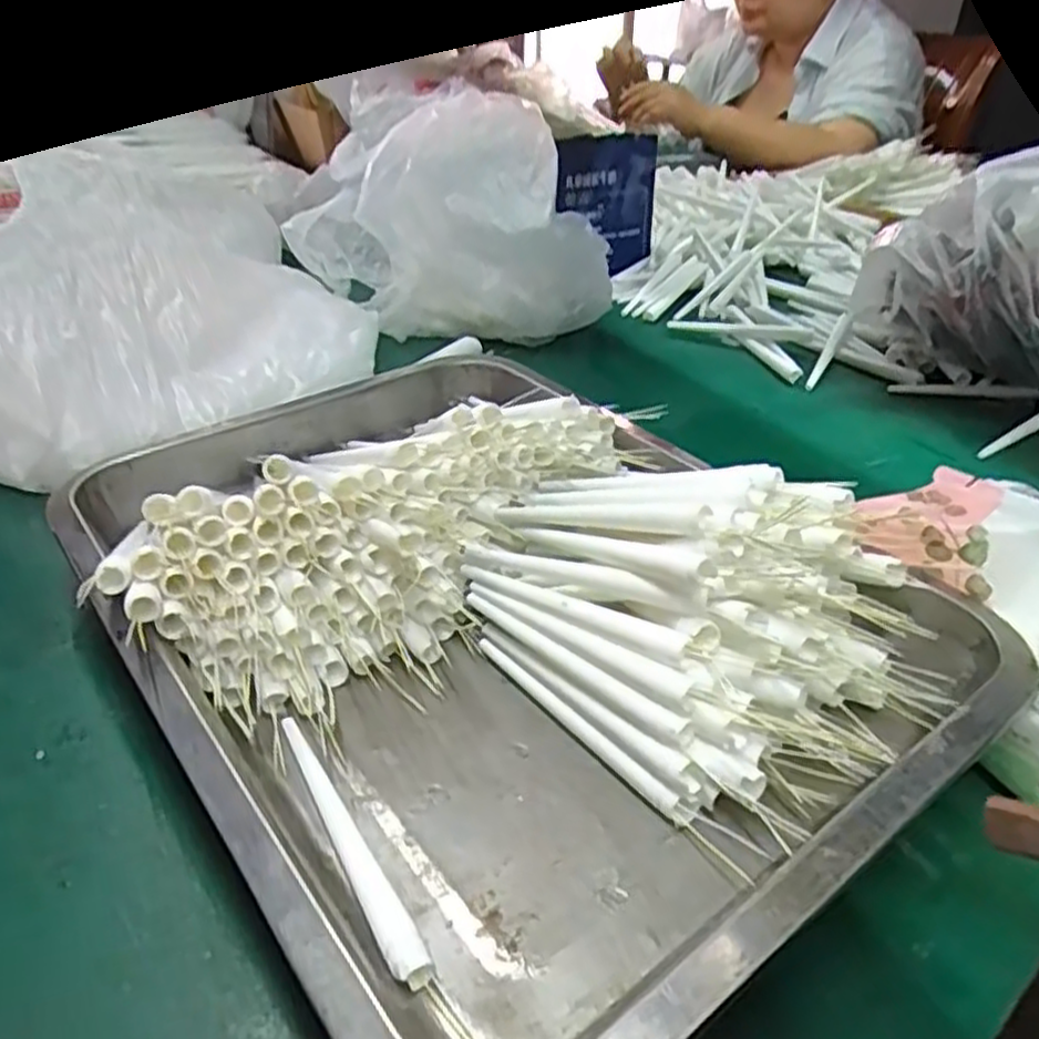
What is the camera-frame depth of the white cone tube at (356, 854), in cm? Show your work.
Edges: (291, 716), (419, 989)
Physical size parallel to the image plane ≈ 9.8 cm
Size in pixels = √((419 − 291)² + (989 − 716)²) = 302 px
Focal length ≈ 810 px
Distance from the camera = focal length × physical size / size in pixels = 810 × 9.8 / 302 = 26.3 cm
